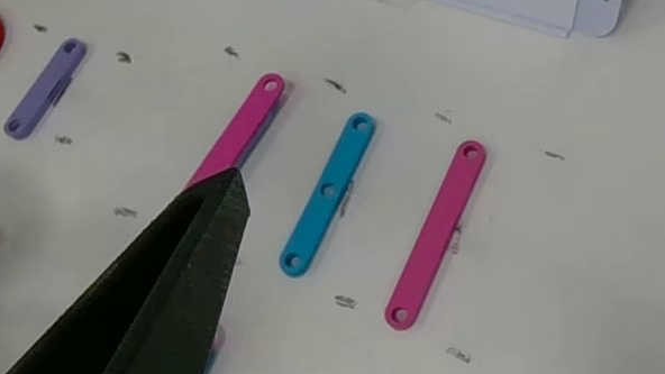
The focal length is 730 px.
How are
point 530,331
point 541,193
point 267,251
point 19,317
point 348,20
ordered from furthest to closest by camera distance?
1. point 348,20
2. point 19,317
3. point 267,251
4. point 541,193
5. point 530,331

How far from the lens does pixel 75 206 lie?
536 mm

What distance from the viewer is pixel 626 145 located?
43.6cm

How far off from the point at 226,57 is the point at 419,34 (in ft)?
0.47

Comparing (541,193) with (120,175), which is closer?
(541,193)

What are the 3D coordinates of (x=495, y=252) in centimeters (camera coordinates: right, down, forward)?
(9.8, 3.9, 43.1)

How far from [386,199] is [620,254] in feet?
0.49

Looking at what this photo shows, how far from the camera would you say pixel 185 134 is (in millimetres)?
538

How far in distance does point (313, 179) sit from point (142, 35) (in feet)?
0.65

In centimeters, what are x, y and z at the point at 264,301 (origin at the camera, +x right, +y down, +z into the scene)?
(-4.0, 7.0, 46.2)

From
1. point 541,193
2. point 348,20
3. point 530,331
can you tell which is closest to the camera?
point 530,331

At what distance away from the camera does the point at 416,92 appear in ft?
1.64

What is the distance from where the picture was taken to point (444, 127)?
48.0 centimetres

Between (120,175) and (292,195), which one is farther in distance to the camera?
(120,175)

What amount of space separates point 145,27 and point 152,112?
0.265 feet

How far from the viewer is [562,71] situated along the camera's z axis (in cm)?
47.3

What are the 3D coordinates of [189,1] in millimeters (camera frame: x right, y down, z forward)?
(-106, -142, 596)

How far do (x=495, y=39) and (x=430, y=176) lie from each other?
0.11 m

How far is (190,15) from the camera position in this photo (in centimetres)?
59.0

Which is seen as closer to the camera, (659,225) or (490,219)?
(659,225)

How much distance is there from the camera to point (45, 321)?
50.1 cm

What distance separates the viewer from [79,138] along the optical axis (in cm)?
56.3

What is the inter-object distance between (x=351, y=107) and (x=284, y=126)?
47mm
